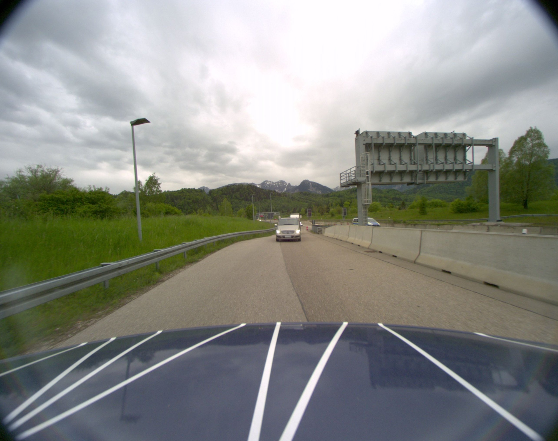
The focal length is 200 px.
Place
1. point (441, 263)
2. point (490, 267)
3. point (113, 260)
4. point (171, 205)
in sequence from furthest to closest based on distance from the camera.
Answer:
point (171, 205) > point (113, 260) > point (441, 263) > point (490, 267)

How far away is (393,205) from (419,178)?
55.4 meters

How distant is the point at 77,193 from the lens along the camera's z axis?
13.5 meters

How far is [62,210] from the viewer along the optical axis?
12.5 m

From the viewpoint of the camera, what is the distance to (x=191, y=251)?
8339 millimetres

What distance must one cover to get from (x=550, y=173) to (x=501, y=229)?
97.4ft

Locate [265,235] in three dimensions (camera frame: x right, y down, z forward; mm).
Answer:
(-1553, 1701, 21800)

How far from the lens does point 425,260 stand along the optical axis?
6379 millimetres

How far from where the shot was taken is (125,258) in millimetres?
7233

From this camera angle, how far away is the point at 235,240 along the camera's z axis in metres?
15.8

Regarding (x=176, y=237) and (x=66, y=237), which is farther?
(x=176, y=237)

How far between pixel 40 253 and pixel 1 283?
4.61 feet

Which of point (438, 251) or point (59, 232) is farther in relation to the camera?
point (59, 232)

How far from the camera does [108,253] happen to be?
6986 millimetres

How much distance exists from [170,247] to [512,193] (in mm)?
55332

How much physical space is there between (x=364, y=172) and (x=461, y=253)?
13693 millimetres

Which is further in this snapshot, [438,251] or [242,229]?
[242,229]

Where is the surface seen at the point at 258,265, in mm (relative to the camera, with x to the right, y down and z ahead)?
(-774, 1705, 7529)

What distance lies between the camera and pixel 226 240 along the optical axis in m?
15.0

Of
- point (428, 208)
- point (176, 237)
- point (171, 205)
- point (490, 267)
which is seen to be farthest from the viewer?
point (428, 208)

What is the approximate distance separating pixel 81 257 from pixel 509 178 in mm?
59303

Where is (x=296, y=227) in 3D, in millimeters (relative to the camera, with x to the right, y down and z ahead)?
(1328, 543, 15149)

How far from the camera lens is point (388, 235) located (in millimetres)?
8644
